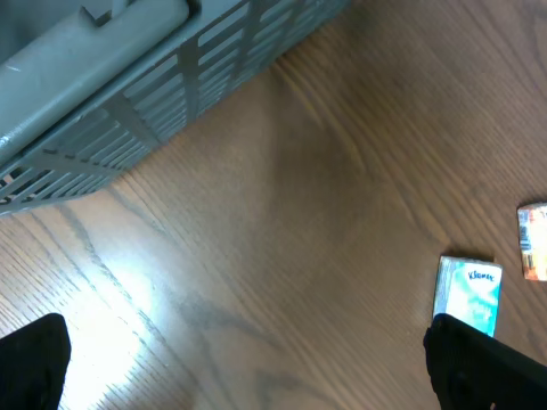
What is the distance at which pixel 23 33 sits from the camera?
1.013 ft

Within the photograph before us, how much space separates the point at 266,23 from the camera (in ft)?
0.607

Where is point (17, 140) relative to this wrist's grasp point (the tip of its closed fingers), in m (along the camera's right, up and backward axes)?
(-0.069, 0.053, -0.010)

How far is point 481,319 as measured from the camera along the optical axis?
361 millimetres

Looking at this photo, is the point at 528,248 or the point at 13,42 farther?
the point at 528,248

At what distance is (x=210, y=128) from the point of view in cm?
35.0

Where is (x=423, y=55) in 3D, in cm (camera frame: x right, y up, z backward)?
(15.2, 15.3, -38.9)

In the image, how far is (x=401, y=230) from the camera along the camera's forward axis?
1.252 ft

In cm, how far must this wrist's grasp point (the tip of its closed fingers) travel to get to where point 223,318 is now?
26.8

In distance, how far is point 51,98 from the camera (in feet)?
0.341

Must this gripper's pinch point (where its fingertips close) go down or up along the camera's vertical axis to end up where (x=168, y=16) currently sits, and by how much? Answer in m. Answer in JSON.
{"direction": "up", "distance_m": 0.090}

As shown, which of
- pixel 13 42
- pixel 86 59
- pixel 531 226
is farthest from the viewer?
pixel 531 226

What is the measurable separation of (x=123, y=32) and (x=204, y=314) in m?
0.287

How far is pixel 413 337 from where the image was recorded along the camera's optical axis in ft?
1.252

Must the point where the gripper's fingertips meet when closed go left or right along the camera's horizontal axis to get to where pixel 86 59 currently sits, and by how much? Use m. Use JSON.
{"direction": "left", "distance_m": 0.047}

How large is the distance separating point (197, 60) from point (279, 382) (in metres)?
0.308

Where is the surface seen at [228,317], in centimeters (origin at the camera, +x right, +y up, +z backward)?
(-4.4, -10.7, -35.0)

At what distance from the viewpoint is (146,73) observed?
12.6 centimetres

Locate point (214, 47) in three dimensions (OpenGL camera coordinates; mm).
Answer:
(-26, 70, -163)

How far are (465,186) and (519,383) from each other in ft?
1.201

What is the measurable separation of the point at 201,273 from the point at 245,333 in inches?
2.81

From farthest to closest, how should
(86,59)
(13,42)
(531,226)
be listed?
(531,226) > (13,42) > (86,59)

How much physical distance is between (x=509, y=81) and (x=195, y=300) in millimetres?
393

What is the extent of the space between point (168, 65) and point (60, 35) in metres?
0.045

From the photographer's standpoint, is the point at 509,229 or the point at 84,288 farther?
the point at 509,229

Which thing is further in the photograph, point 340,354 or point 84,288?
point 340,354

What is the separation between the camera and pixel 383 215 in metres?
0.378
